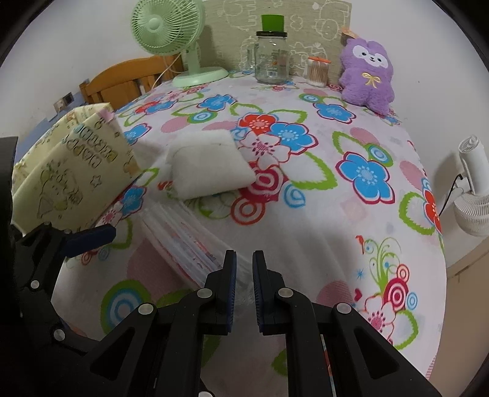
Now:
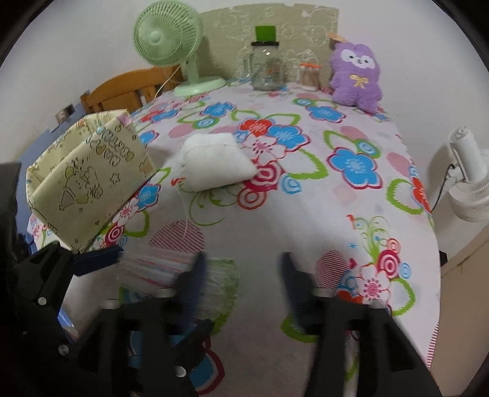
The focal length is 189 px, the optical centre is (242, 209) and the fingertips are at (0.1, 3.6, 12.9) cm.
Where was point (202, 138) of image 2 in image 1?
[195, 135]
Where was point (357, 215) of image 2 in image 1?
[367, 236]
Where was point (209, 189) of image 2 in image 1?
[198, 197]
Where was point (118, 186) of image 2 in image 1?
[99, 190]
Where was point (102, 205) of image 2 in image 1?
[82, 211]
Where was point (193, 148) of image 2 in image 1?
[183, 147]
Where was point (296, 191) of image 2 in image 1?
[300, 205]
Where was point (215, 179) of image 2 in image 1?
[204, 185]
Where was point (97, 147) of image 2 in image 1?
[75, 147]
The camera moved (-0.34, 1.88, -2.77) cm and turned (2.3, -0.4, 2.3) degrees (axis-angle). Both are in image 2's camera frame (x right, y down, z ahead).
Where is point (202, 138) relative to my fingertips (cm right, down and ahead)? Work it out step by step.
Same point in image 1: (195, 135)
Lens distortion: small
With the camera's turn undone = (195, 135) rotated by (-2.3, 0.4, -2.3) degrees = (194, 146)
Shift in x = 194 - 202 = -8 px, too small to triangulate
Depth by eye ~ 22.2 cm
Right of the camera ~ -5.0 cm
Down from the camera ~ -8.9 cm
From the fingertips = (right, down, depth) - fingertips = (-5.0, -8.9, 22.2) - (0.1, 3.6, 12.9) = (-5.1, -12.5, 9.3) cm
Is that point where the fingertips would close? no
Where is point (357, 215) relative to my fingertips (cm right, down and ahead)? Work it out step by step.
Same point in image 1: (367, 236)
Lens distortion: too large to triangulate
Depth by eye ~ 16.5 cm
Right of the camera ~ 11.5 cm
Down from the camera ~ 0.6 cm
From the fingertips = (right, down, depth) - fingertips = (11.5, 0.6, 16.5) - (0.1, 3.6, 12.9) = (11.4, -3.0, 3.6) cm
Is that point where the fingertips would close? no
